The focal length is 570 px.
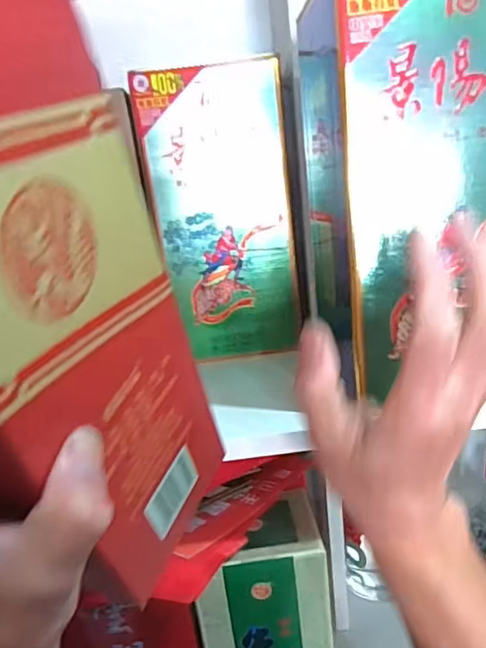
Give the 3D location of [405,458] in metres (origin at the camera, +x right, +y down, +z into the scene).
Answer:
(0.085, 0.071, 0.286)

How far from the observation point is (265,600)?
1.516 feet

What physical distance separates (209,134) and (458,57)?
0.269 meters

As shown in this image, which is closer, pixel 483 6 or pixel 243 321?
pixel 483 6

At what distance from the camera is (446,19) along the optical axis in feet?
1.227

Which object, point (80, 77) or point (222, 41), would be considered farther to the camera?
point (222, 41)

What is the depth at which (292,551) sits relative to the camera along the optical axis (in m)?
0.465

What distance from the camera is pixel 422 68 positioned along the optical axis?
37.6 centimetres

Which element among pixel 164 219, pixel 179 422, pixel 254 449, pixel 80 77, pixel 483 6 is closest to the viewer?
pixel 80 77

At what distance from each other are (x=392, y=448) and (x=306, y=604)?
0.258 meters

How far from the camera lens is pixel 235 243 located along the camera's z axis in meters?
0.616

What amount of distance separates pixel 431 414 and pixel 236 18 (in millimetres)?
554

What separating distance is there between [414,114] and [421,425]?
0.662 ft

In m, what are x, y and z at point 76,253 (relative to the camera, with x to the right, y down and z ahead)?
(-0.056, -0.021, 0.201)

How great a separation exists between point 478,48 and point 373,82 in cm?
6.4

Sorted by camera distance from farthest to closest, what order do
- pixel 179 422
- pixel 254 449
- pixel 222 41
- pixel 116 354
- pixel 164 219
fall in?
pixel 222 41 → pixel 164 219 → pixel 254 449 → pixel 179 422 → pixel 116 354

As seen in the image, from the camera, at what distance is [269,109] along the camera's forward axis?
58.9cm

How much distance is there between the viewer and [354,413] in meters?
0.307

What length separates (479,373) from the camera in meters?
0.286

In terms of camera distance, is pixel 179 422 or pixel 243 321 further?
pixel 243 321

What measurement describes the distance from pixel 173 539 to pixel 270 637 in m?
0.259

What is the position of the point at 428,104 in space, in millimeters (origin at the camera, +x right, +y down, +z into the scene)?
(113, -127, 379)

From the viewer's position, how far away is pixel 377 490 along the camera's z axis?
0.295 m
